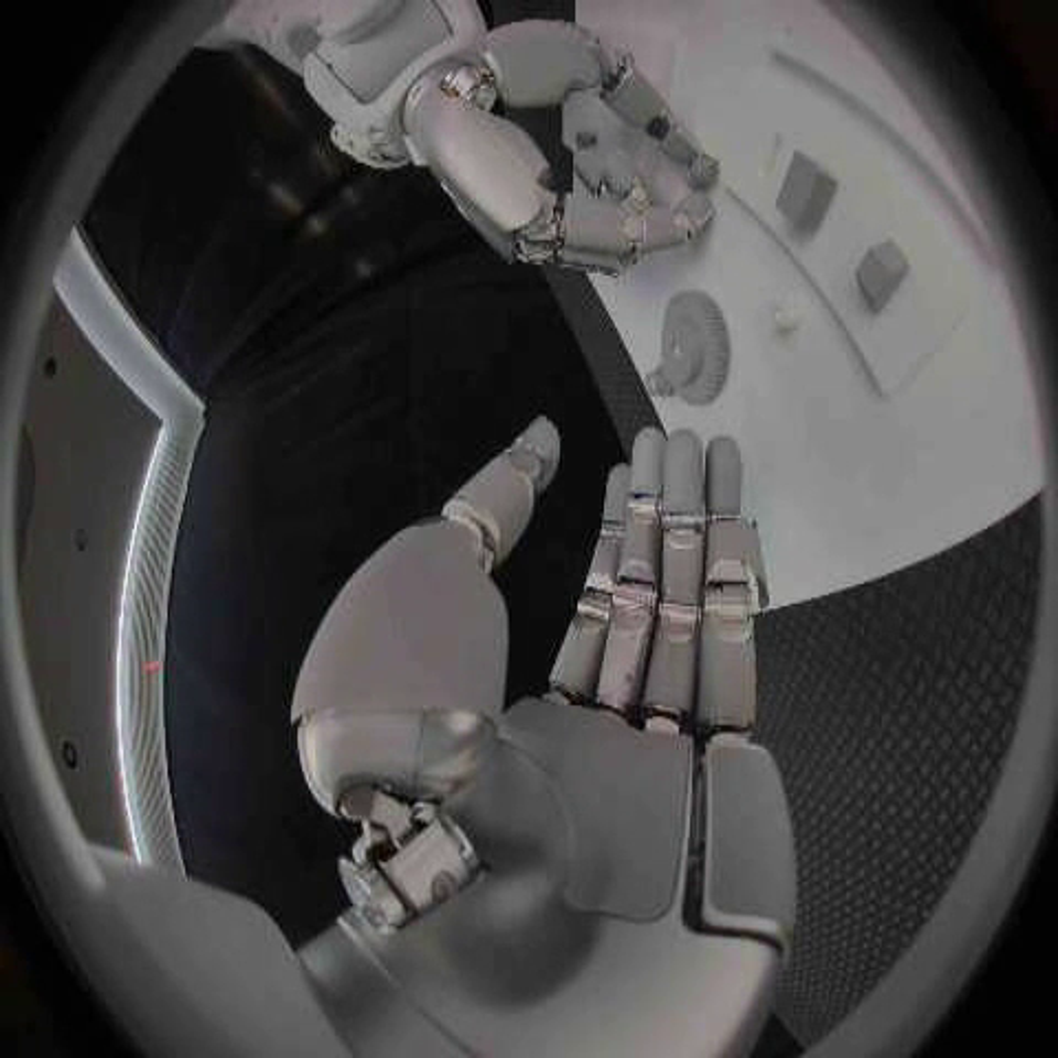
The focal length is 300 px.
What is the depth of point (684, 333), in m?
0.15
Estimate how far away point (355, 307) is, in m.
0.88
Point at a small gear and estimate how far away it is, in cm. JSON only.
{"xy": [695, 347], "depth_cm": 14.9}
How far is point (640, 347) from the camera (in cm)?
23.4
